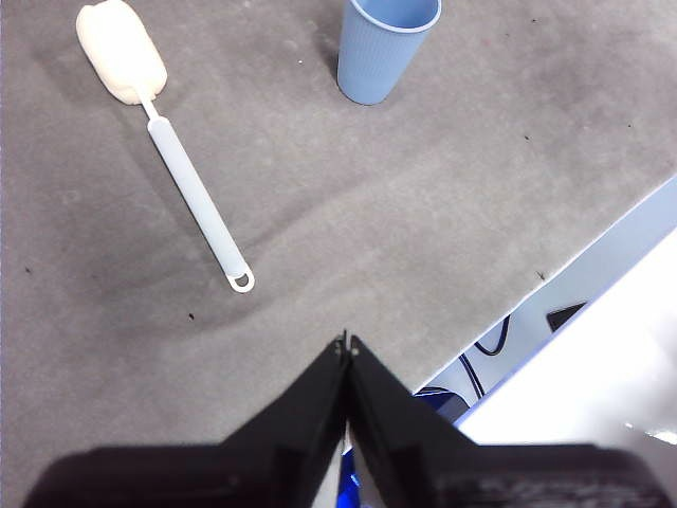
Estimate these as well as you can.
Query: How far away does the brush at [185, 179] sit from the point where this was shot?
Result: Roughly 39.7cm
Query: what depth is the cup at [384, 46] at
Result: Roughly 40.5cm
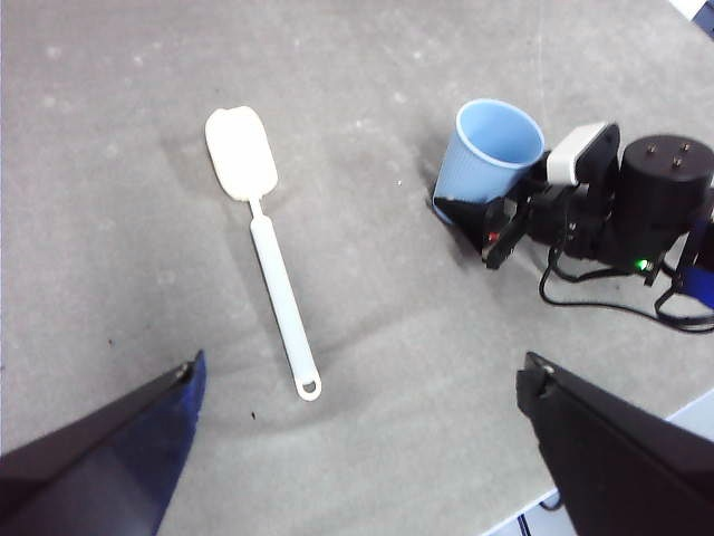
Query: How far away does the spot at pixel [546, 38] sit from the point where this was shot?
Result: Roughly 75.1cm
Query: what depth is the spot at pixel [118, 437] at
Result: Roughly 9.2cm
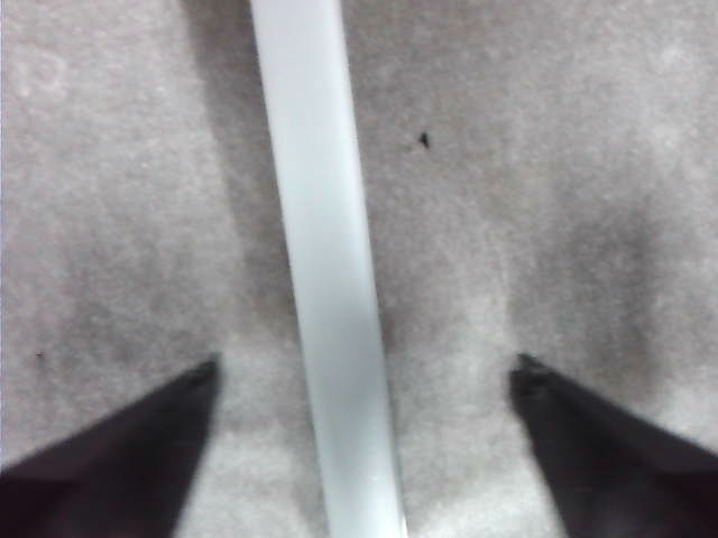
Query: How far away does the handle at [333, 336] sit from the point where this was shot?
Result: Roughly 11.8cm
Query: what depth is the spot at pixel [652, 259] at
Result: Roughly 13.7cm
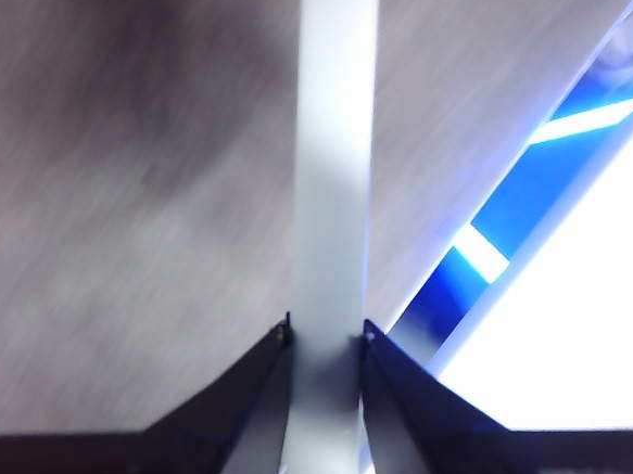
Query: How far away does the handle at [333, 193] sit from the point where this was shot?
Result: Roughly 10.9cm
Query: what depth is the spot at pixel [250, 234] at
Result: Roughly 25.7cm
